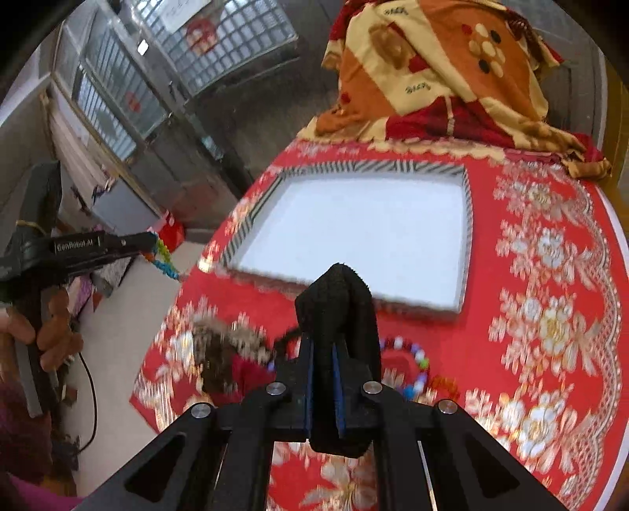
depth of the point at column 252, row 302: 33 cm.
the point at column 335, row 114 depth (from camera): 53 cm.
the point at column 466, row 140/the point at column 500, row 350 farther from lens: The point at column 466, row 140.
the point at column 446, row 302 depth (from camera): 23 cm.
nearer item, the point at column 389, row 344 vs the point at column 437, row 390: The point at column 437, row 390.
